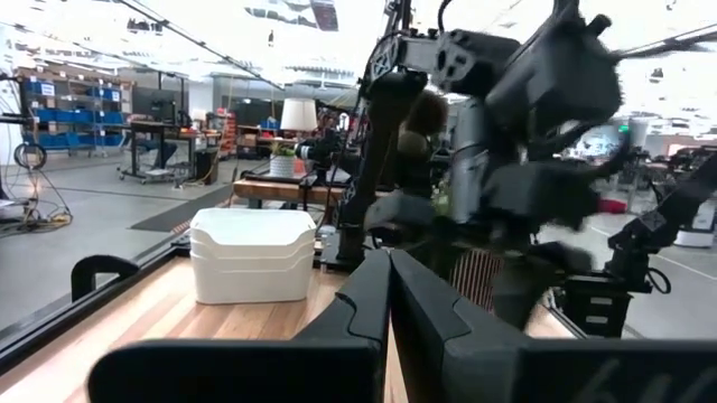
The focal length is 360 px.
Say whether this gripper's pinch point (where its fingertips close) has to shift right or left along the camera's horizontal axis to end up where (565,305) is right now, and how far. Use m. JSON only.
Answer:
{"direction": "right", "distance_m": 0.430}

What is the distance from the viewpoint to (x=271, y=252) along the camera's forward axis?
1.840ft

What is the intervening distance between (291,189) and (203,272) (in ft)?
4.136

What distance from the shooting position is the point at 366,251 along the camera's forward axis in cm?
79.7

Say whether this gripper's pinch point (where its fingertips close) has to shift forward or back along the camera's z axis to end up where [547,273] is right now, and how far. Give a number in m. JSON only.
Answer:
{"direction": "forward", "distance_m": 0.160}

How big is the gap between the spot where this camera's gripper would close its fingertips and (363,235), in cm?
67.7

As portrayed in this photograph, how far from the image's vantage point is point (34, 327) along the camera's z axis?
1.493 feet

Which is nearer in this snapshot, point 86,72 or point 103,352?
point 103,352

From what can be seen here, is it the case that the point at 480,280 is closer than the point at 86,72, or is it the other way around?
the point at 480,280

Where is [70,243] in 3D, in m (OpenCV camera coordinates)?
(-2.400, 0.324, 2.961)

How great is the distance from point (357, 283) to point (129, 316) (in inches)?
22.86

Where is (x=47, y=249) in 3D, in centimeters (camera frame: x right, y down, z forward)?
(-246.6, 35.3, 282.4)

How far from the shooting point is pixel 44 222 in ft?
10.676

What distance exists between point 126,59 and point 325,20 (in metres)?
2.788

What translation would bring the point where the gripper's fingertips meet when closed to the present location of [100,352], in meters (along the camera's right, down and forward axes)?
(-0.331, 0.163, 0.332)

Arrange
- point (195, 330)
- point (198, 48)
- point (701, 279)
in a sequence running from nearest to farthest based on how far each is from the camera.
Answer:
point (195, 330)
point (701, 279)
point (198, 48)

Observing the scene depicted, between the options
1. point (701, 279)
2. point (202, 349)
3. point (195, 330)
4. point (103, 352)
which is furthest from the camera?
point (701, 279)

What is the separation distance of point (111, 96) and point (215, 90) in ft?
4.875

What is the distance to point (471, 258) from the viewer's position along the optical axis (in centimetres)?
60.7

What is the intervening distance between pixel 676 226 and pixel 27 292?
3061 millimetres

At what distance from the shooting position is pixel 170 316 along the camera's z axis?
537mm

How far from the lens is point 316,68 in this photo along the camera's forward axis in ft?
16.217

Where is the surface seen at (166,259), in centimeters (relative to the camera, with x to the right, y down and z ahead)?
(-39.4, 11.1, 73.1)

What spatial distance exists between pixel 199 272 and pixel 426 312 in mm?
561

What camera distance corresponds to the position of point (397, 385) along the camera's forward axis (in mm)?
428

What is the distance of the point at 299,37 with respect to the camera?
4782 millimetres
